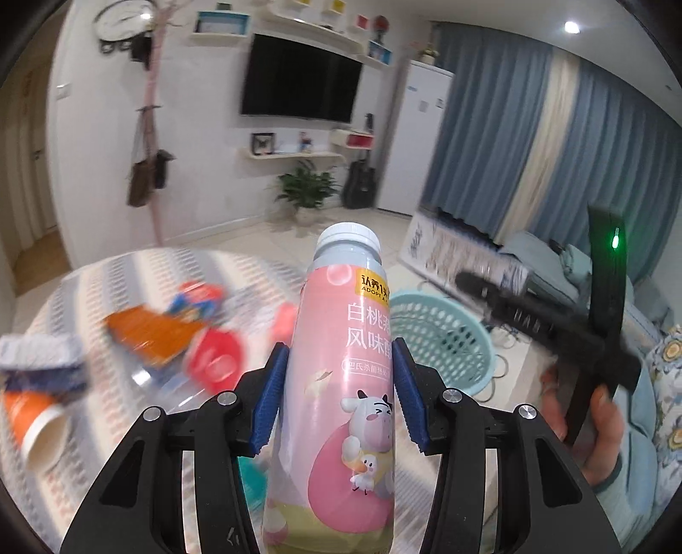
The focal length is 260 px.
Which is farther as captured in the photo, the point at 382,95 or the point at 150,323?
the point at 382,95

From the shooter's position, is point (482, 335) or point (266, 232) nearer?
point (482, 335)

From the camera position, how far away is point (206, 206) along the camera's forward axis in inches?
64.65

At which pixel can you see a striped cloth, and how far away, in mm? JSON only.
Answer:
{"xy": [140, 272], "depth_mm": 303}

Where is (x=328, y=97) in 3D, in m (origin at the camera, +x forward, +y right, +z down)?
(1.725, -0.098, -1.488)

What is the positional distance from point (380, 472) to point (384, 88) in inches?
114.22

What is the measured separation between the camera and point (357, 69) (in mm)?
1695

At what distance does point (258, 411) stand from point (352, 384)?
0.034m

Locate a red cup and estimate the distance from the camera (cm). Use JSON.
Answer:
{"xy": [218, 362], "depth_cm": 20.2}

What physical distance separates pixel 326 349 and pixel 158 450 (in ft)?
0.228

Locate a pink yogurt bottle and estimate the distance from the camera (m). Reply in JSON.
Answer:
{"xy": [341, 383], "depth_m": 0.087}

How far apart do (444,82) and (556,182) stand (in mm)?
1454

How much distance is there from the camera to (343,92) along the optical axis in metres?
1.782

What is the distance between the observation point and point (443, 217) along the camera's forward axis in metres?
2.924

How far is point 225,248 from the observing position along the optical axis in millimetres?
1689

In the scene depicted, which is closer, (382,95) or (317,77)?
(317,77)

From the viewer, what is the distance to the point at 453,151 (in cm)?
239.2

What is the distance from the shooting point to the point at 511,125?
185.2 centimetres

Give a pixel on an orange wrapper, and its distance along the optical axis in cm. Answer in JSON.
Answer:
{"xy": [149, 336], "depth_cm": 18.6}

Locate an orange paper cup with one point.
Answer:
[34,422]

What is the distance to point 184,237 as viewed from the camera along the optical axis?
162.7 centimetres

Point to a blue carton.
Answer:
(43, 366)

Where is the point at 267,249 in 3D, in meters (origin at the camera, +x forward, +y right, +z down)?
(1.769, -0.514, -0.235)
